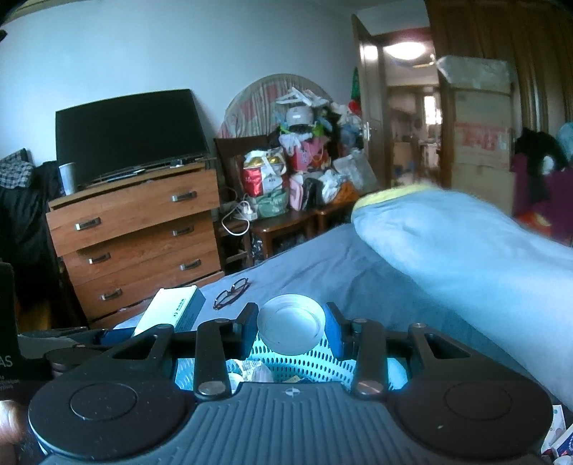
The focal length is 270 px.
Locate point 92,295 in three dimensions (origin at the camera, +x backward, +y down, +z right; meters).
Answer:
(-0.977, 0.228, -0.939)

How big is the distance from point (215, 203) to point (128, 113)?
2.604 ft

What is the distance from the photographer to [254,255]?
1581mm

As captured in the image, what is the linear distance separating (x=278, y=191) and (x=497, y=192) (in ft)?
4.533

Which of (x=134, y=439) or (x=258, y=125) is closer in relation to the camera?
(x=134, y=439)

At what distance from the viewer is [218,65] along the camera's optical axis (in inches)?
58.73

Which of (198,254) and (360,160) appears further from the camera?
(360,160)

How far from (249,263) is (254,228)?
0.239m

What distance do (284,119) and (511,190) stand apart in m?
1.629

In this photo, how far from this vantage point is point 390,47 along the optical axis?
2156mm

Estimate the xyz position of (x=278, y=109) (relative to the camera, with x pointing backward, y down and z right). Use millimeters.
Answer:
(-1849, -1049, -118)

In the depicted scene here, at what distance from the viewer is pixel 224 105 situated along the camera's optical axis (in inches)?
63.27

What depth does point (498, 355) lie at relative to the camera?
406 millimetres

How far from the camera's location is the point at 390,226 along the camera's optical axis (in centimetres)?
86.9

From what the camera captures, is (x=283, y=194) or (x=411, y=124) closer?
(x=283, y=194)

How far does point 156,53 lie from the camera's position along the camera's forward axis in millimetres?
1197

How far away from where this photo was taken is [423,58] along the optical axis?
1.984m

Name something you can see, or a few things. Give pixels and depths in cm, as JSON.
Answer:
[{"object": "small white round bottle", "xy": [291, 331], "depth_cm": 13.2}, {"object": "box", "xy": [176, 309], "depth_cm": 23.2}]
